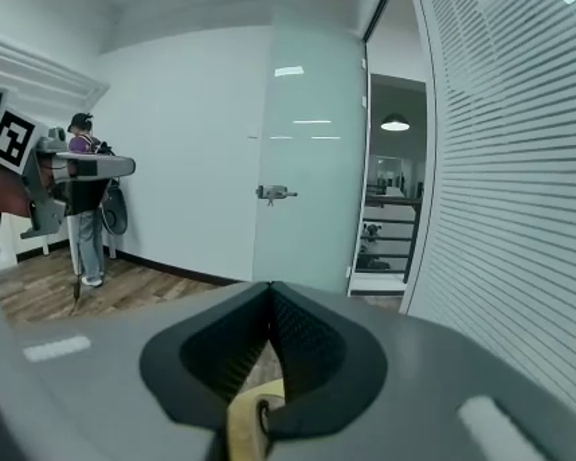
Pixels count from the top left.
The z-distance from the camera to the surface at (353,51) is 45.6 in.
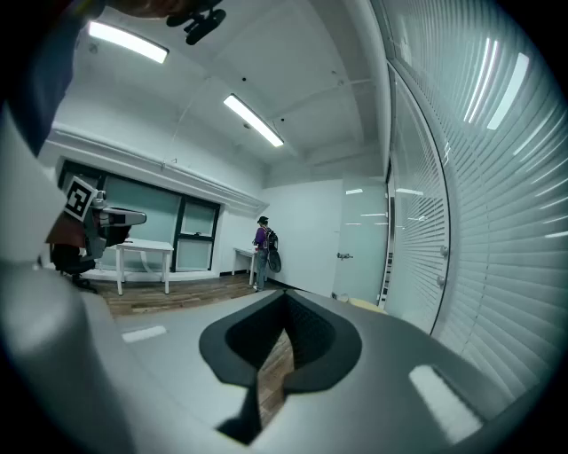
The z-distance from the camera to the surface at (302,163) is 124.9 in.
